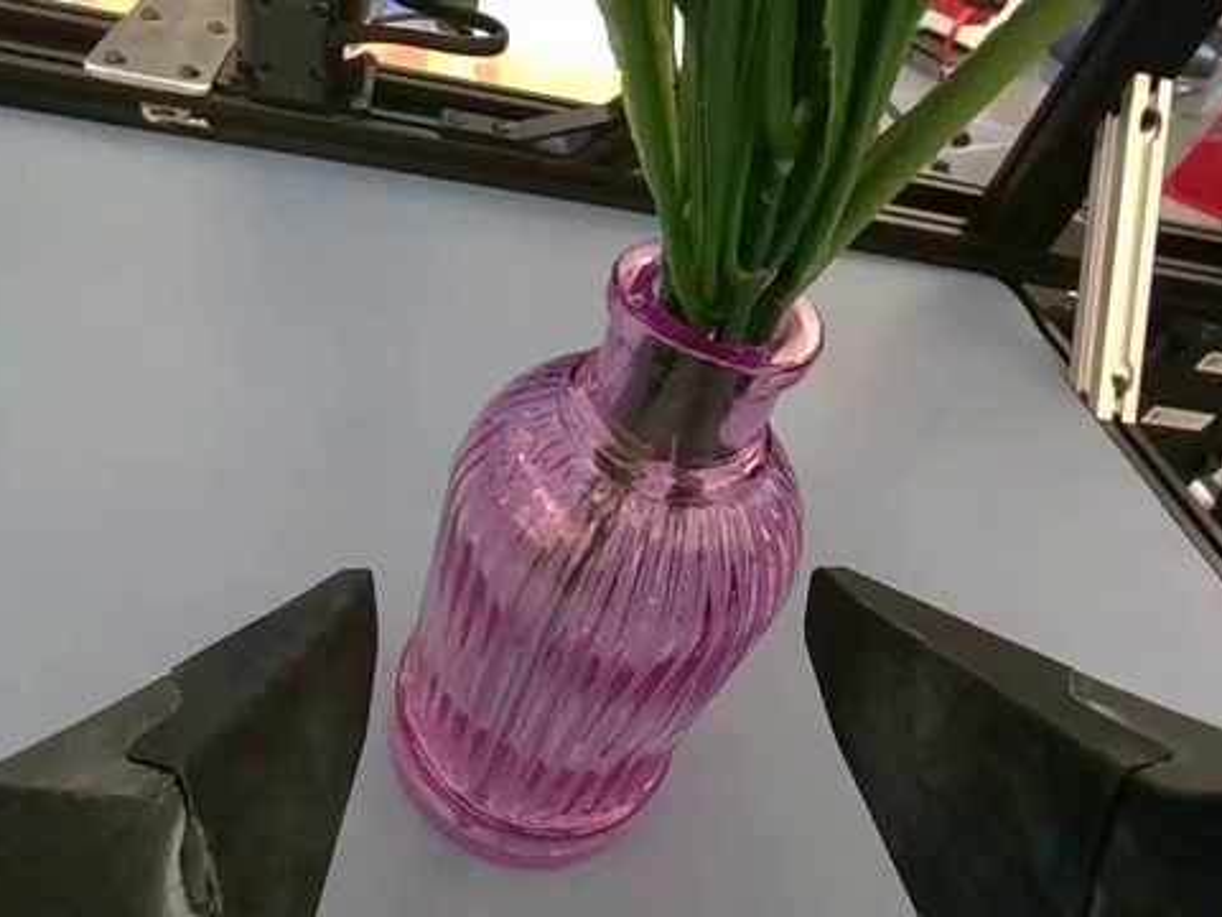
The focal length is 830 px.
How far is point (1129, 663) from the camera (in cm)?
26.2
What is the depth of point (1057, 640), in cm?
26.3
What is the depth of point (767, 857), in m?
0.195
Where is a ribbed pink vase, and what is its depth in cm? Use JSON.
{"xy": [619, 538], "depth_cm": 11.8}
